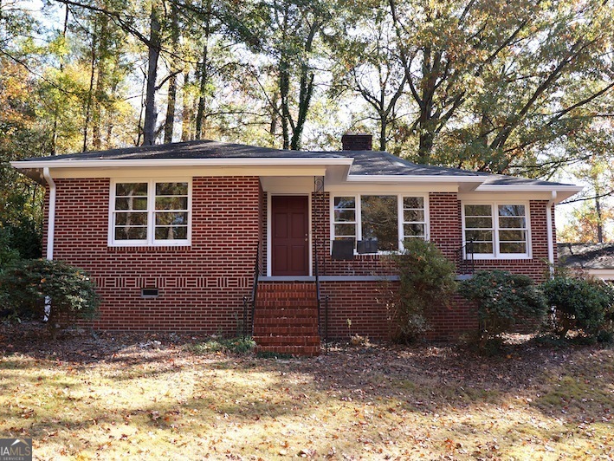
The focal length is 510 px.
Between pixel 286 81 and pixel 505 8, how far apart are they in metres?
10.1

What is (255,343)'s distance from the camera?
8.93 meters

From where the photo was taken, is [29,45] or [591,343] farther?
[29,45]

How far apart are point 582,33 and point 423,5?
573cm

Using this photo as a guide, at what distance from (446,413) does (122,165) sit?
7496mm

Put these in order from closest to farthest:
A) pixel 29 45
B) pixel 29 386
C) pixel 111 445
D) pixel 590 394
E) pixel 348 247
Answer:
pixel 111 445 → pixel 29 386 → pixel 590 394 → pixel 348 247 → pixel 29 45

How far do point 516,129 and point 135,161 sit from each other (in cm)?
1490

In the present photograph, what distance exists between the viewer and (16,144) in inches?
860

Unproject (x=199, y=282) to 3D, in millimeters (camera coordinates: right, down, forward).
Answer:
(-2147, 1031, 10235)

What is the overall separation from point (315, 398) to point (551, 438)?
9.21 ft

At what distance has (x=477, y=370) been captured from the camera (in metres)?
8.20

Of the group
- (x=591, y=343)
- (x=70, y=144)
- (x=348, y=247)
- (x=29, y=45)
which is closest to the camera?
(x=591, y=343)

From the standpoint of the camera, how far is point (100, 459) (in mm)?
4365

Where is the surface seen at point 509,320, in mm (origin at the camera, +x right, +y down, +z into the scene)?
(3337, 1476, 8389)

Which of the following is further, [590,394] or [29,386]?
[590,394]

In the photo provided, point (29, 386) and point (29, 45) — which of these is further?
point (29, 45)

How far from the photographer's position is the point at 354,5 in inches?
757

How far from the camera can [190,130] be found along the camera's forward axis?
83.4ft

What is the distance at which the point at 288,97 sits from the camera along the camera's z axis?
2473cm

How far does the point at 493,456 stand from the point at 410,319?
4.15 m

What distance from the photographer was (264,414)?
5.80 meters

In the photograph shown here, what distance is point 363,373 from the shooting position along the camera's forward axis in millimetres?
7603

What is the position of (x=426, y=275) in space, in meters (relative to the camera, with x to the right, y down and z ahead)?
(2.13, 0.80, 9.11)
